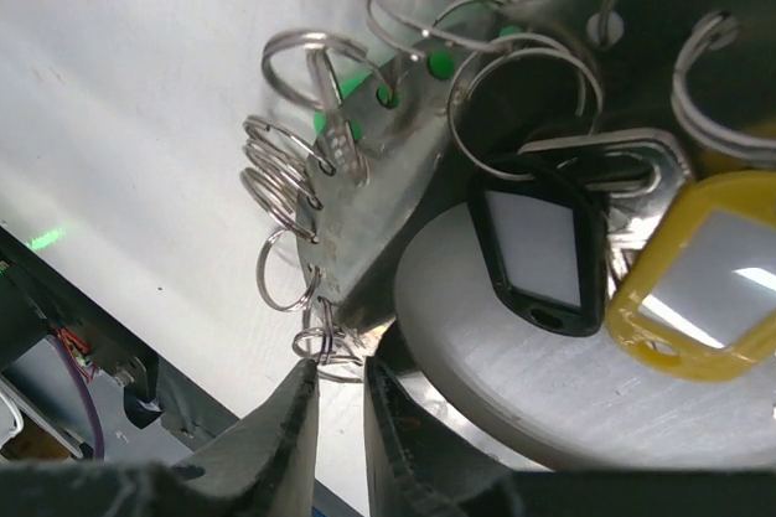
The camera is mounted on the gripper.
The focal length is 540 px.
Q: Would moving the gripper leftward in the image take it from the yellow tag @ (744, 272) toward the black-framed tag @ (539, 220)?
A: yes
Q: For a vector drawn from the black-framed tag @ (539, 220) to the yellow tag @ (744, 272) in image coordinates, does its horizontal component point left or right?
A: right
